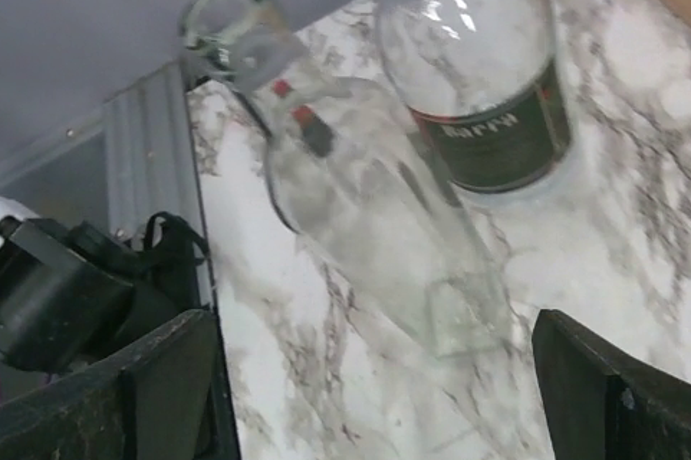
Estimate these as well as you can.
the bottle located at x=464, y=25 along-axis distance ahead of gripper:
0.19 m
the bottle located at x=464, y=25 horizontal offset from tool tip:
0.04 m right
